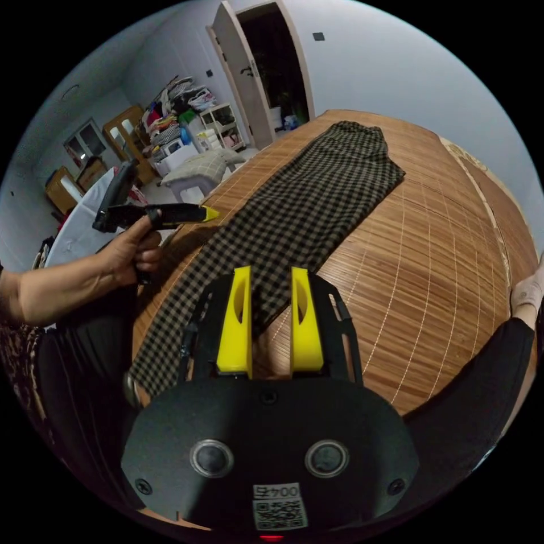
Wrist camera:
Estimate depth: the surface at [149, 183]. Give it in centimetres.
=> It's about 293.7 centimetres away.
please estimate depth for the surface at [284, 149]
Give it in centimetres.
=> 45.7 centimetres or so.
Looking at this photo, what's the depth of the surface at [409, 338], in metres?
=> Estimated at 0.157 metres.
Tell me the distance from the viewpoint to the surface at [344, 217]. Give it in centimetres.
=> It's about 25.6 centimetres away.
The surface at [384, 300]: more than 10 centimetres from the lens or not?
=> Yes
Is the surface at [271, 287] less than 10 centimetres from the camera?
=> No
